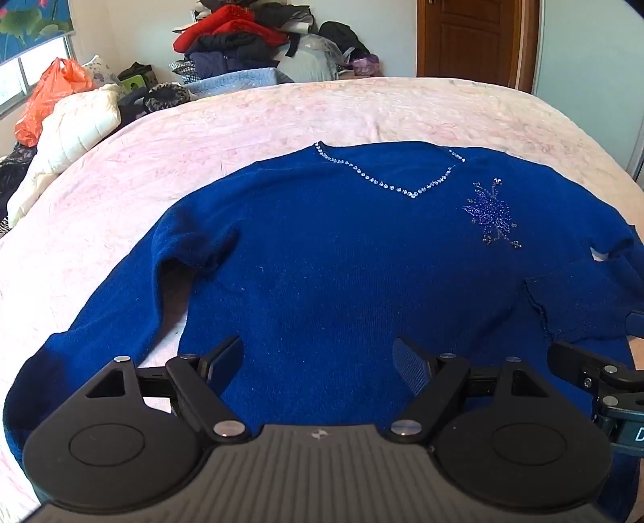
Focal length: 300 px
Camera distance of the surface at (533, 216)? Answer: 27.0 centimeters
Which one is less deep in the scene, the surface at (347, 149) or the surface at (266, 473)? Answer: the surface at (266, 473)
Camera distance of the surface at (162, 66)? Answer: 198.2 centimeters
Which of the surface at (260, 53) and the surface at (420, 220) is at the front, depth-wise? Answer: the surface at (420, 220)
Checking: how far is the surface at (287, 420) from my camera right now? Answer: 17.4 centimeters
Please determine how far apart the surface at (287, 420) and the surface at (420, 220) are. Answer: 21.5 centimeters
